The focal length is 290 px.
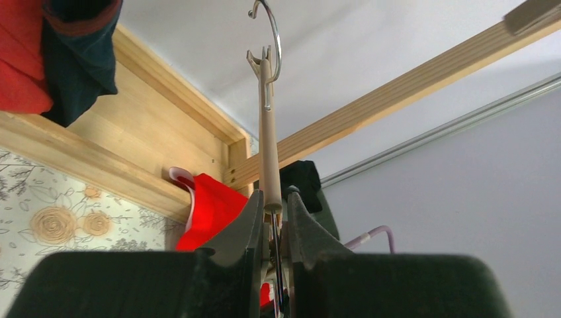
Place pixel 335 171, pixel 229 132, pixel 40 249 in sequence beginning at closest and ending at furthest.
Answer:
pixel 40 249 → pixel 229 132 → pixel 335 171

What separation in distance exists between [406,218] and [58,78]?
88.9 centimetres

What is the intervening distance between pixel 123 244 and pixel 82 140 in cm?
12.8

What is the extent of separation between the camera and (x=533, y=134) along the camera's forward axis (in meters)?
0.782

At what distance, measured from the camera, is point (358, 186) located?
100.2 centimetres

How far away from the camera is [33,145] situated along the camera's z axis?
271 mm

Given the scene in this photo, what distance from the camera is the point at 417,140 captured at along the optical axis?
3.072ft

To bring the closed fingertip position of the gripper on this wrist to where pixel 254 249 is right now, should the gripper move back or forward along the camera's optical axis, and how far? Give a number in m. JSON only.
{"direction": "back", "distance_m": 0.067}

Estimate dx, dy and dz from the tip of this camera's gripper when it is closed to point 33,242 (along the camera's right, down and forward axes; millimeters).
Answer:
(-227, 55, 111)

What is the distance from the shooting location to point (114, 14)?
0.170m

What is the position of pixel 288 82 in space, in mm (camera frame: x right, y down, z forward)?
(16, -191, 686)

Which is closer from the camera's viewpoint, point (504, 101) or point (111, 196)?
point (111, 196)

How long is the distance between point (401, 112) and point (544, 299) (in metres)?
0.555

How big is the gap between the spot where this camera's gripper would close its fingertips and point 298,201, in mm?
25

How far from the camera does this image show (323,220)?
2.793 feet

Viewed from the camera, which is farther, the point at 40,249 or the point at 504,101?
the point at 504,101

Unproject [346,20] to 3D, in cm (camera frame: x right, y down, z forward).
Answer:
(13.3, -28.8, 57.9)

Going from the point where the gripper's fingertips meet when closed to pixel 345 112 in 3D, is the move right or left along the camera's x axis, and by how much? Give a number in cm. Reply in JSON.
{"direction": "right", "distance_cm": 10.6}

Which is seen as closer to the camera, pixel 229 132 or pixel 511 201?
pixel 229 132

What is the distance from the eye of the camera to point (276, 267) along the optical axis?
116 mm

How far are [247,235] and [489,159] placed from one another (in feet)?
3.120

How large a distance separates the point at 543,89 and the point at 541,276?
0.501 metres

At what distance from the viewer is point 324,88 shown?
28.30 inches

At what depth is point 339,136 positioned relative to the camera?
1.496 feet

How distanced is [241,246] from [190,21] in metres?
0.558

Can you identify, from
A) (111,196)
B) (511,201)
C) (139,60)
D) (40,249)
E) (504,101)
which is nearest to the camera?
(40,249)

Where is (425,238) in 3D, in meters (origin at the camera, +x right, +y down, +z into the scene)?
(0.418, 0.222, 0.822)
